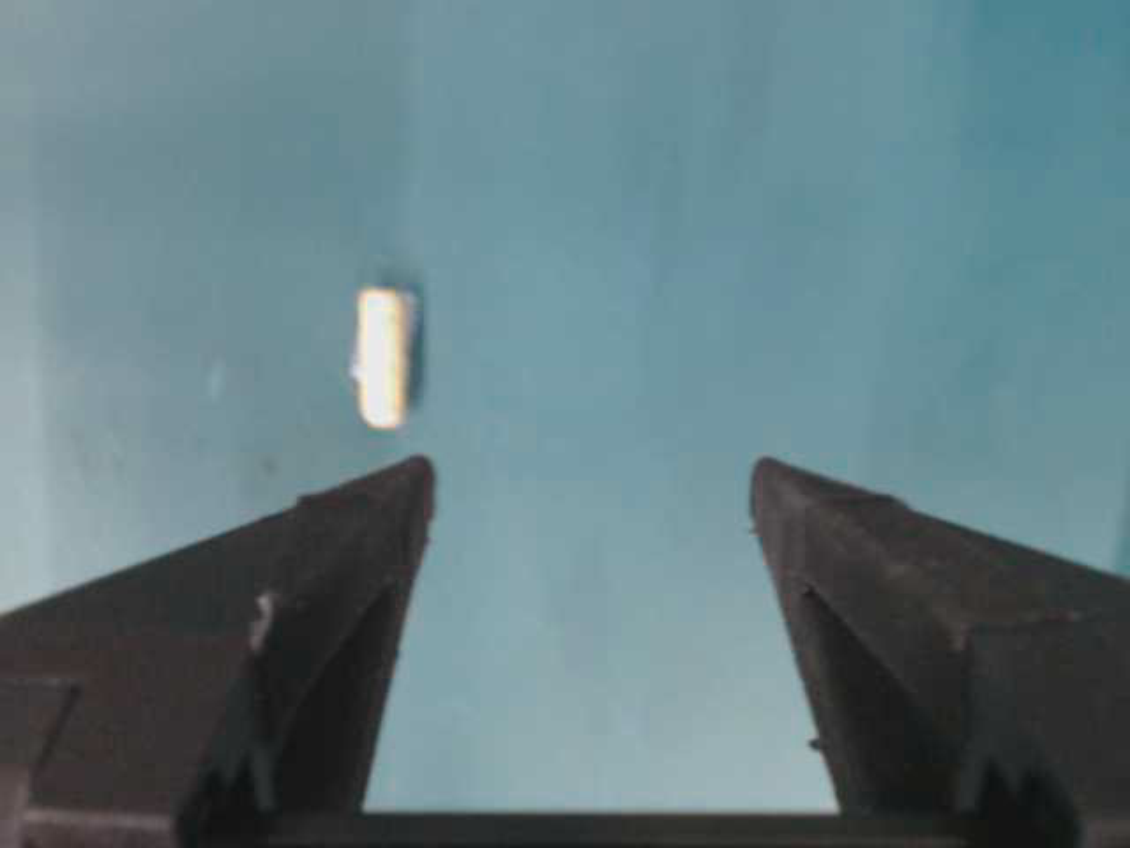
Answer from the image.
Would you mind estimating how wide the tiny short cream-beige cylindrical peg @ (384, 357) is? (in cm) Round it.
Somewhere near 1 centimeter.
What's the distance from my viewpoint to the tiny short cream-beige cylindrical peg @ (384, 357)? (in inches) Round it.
I'd say 9 inches.
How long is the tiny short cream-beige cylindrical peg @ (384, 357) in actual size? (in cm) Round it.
around 3 centimeters
